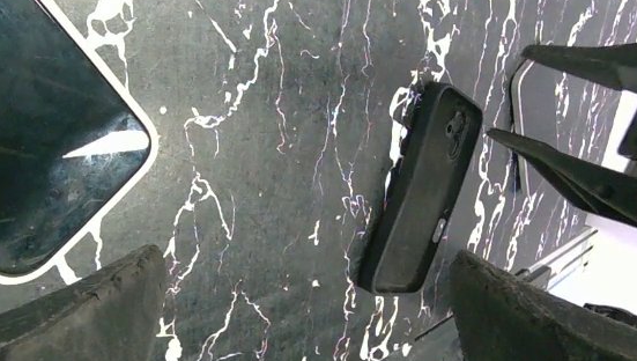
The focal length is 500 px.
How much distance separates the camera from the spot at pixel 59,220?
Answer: 16.9 cm
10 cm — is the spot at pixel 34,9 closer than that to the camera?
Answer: nope
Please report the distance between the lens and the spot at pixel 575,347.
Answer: 7.7 cm
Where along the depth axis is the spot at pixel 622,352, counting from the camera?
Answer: 7.0 cm
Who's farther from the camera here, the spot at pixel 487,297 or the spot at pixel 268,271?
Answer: the spot at pixel 268,271
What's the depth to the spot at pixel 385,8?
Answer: 28.2 cm
